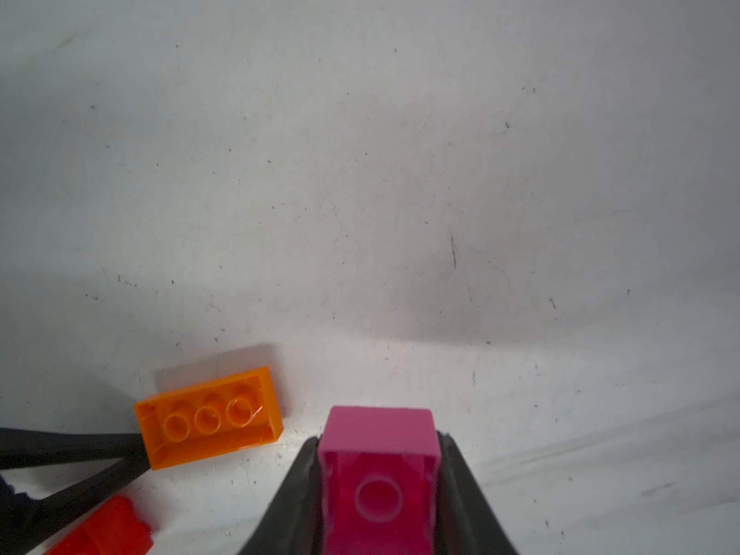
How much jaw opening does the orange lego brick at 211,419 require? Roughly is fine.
Approximately 0.03m
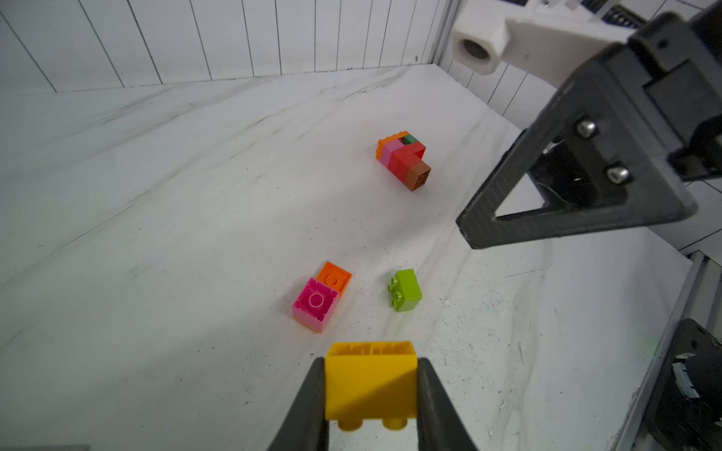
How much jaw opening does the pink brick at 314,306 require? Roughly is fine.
Approximately 0.03m
